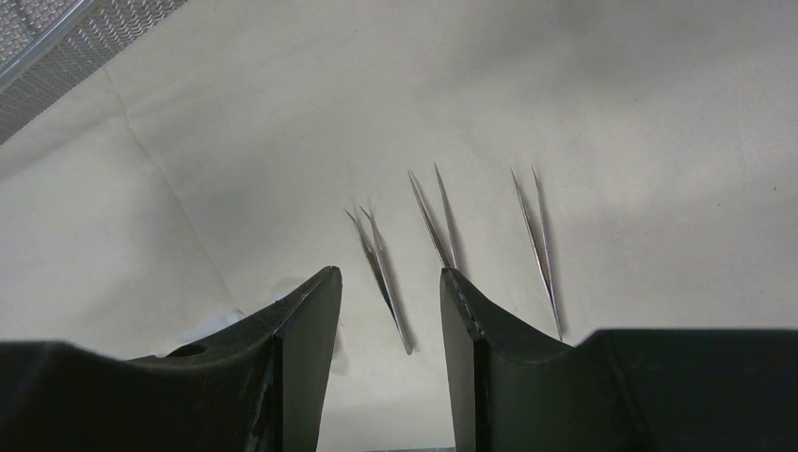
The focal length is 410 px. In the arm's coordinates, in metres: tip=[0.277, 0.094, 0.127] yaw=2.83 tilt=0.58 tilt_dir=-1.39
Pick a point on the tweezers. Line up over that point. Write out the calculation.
Tweezers: at (375, 251)
Going straight down, the gripper lands at: (453, 190)
Gap right in the picture ≈ -0.053 m
Gap up in the picture ≈ -0.048 m
Picture right, in the arm's axes = (cos(yaw), sin(yaw)) = (cos(2.83), sin(2.83)) = (-0.952, 0.307)
Picture up, in the arm's axes = (-sin(yaw), cos(yaw)) = (-0.307, -0.952)
Move = gap right × picture right + gap up × picture up = -0.053 × (-0.952, 0.307) + (-0.048) × (-0.307, -0.952) = (0.065, 0.029) m
Target = tip + move = (0.277, 0.094) + (0.065, 0.029) = (0.342, 0.123) m
Length of the move = √(0.065² + 0.029²) = 0.071 m
Lined up to begin with (within 0.02 m)? 0.071 ≥ 0.02, so no
